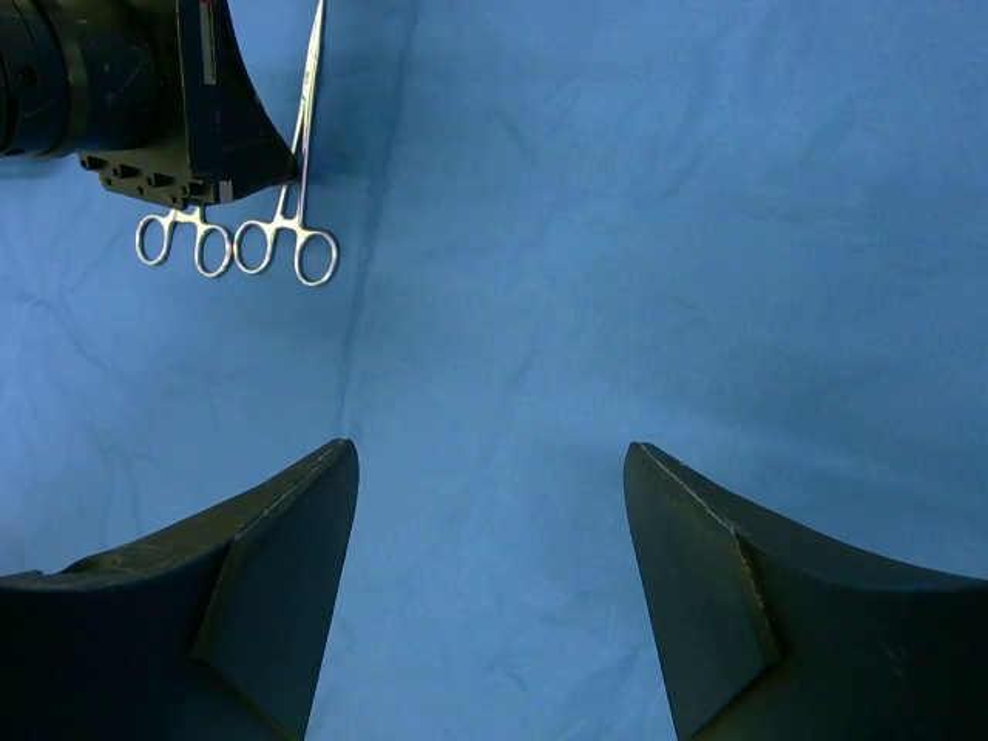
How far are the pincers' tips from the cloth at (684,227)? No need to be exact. 7 inches.
